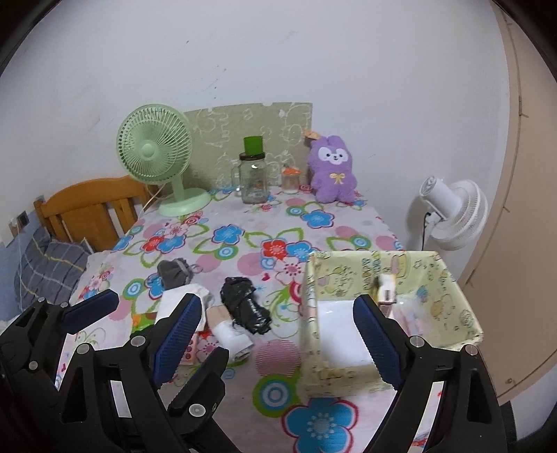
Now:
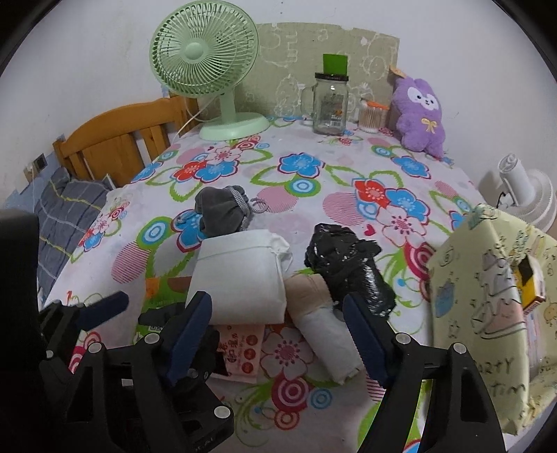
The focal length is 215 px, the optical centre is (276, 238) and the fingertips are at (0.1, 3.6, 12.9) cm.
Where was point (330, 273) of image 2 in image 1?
[229, 304]
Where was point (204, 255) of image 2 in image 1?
[164, 300]
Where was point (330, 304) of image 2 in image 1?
[230, 321]
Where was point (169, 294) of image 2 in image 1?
[147, 321]
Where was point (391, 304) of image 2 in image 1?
[266, 318]
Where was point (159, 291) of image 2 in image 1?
[141, 321]
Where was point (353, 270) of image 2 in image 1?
[240, 301]
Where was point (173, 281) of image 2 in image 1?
[148, 314]
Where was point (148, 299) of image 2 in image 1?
[134, 326]
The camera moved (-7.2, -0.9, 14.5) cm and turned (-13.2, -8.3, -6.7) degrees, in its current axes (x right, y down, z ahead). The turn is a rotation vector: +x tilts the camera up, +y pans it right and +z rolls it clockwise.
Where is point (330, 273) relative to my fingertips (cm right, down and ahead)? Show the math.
In image 1: (229, 304)
Lens distortion: too large to triangulate
Depth by eye ~ 16.5 cm
Right of the camera ~ 4.3 cm
Down from the camera ~ 2.7 cm
From the fingertips = (right, down, depth) - fingertips = (4.3, 2.7, 16.5) - (0.1, 3.6, 12.9) = (4.2, -0.9, 3.6) cm
If I closed now, would that point be between the fingertips? no
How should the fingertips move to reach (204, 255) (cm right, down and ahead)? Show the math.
In image 1: (164, 300)
Lens distortion: too large to triangulate
Depth by eye ~ 17.4 cm
Right of the camera ~ -6.1 cm
Down from the camera ~ 1.4 cm
From the fingertips = (right, down, depth) - fingertips = (-6.1, 1.4, 17.4) - (0.1, 3.6, 12.9) = (-6.2, -2.2, 4.5) cm
If I closed now, would that point be between the fingertips? no
